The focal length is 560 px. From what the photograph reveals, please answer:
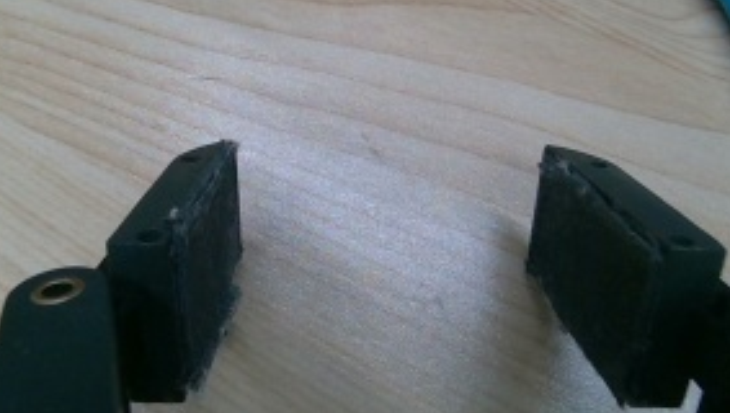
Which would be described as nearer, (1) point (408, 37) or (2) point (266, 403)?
(2) point (266, 403)

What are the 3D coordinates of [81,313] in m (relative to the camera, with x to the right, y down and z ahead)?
(-0.030, 0.011, 0.059)

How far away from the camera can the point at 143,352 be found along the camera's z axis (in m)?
0.068

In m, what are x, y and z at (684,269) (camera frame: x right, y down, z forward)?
(0.036, 0.007, 0.066)

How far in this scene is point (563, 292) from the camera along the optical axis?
0.287 ft

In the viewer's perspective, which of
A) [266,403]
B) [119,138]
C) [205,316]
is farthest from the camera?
[119,138]

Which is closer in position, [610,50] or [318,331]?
[318,331]

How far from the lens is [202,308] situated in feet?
0.240

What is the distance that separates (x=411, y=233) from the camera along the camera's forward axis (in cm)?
11.0

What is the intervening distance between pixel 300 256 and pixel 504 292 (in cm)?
3.8

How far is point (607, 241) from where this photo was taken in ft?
0.245

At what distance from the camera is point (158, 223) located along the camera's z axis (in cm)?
6.7

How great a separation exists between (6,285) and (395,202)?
7.5 centimetres

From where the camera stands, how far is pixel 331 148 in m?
0.118

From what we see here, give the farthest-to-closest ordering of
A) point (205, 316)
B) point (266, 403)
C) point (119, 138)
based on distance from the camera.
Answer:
point (119, 138) > point (266, 403) > point (205, 316)

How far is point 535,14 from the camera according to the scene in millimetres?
137

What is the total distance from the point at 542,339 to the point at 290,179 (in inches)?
2.22

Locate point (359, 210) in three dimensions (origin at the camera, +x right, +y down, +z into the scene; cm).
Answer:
(-0.1, 0.1, 11.2)

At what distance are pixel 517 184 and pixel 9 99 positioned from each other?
11.2cm

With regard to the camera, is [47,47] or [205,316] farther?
[47,47]

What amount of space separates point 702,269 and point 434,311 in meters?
0.048

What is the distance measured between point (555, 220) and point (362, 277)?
1.45 inches

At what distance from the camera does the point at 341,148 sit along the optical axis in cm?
11.8
